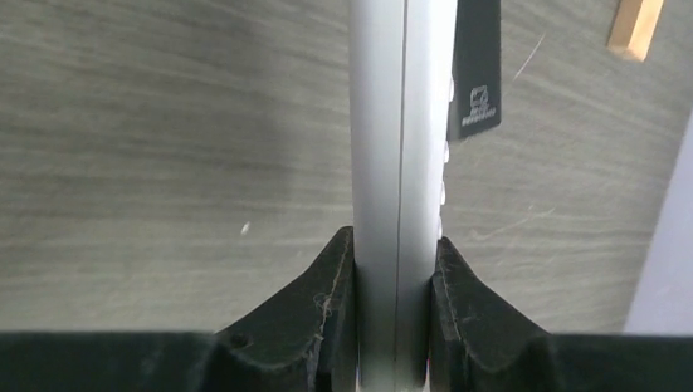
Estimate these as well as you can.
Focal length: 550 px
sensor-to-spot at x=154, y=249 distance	0.180 m
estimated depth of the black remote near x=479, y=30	0.222 m
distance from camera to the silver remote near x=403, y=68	0.089 m
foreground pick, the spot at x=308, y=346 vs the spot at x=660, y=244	the spot at x=308, y=346
